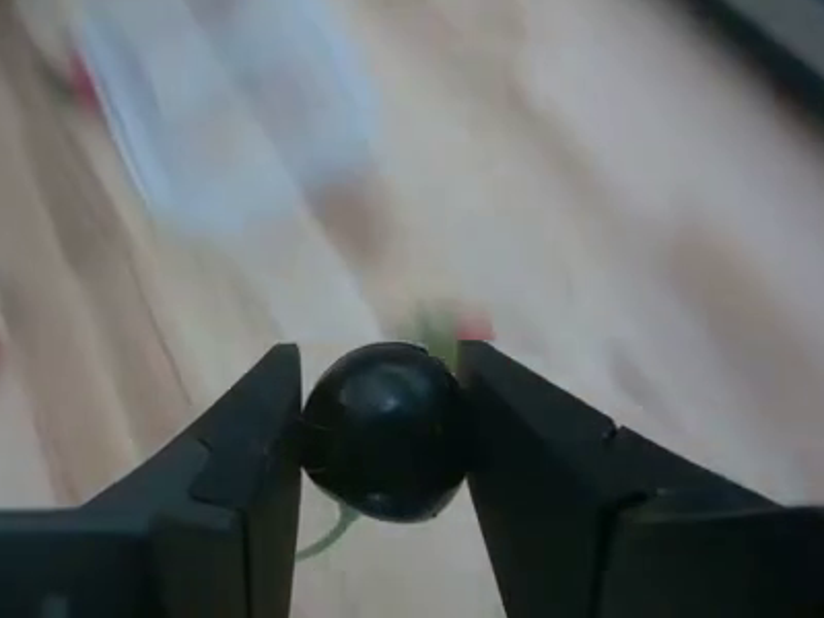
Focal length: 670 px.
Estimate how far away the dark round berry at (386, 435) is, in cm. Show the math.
Physical size ≈ 2.5 cm
Endpoints: (386, 342), (386, 520)
Size in the image = 520 − 342 = 178 px
Depth = focal length × physical size ÷ size in the image = 670 × 2.5 ÷ 178 = 9.4 cm
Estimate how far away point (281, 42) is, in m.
0.41
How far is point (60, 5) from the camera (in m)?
0.46
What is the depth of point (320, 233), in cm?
34.7
